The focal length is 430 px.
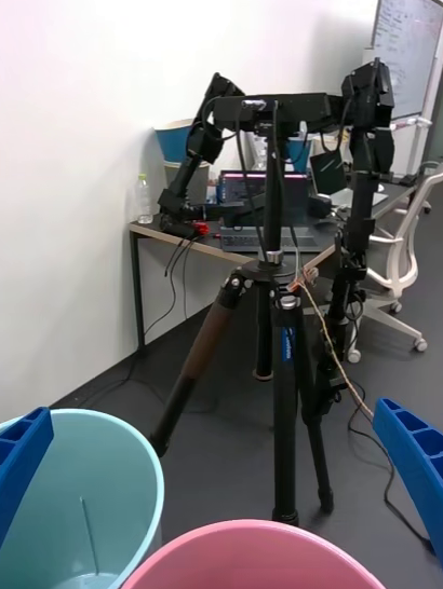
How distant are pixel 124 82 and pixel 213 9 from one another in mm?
617

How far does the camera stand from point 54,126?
141.2cm

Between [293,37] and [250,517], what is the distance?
8.078ft

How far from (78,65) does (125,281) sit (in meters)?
0.883

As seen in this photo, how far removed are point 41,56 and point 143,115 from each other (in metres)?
0.471

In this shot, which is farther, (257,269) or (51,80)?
(51,80)

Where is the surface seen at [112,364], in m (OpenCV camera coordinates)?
(-0.521, 0.334, 2.025)

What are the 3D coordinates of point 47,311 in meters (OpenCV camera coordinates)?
(-0.676, 0.065, 1.624)

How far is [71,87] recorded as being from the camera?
1422 mm

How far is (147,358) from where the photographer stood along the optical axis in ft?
6.964

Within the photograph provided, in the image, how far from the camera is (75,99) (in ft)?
4.733

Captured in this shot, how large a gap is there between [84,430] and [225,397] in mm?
1590

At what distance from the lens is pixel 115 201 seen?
5.660ft

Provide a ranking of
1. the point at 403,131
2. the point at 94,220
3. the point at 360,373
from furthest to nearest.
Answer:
1. the point at 403,131
2. the point at 360,373
3. the point at 94,220

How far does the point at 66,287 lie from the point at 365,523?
135.6 centimetres

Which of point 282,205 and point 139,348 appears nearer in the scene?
point 282,205

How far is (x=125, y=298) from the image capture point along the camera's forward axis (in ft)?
6.447

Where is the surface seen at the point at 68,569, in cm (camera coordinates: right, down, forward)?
(-14.4, 25.9, 39.1)

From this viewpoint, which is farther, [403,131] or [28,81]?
[403,131]

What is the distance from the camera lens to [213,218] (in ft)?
3.440

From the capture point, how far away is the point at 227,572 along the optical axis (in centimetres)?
27.1

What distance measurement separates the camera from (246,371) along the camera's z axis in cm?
205.4

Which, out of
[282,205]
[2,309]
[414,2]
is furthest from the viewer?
[414,2]
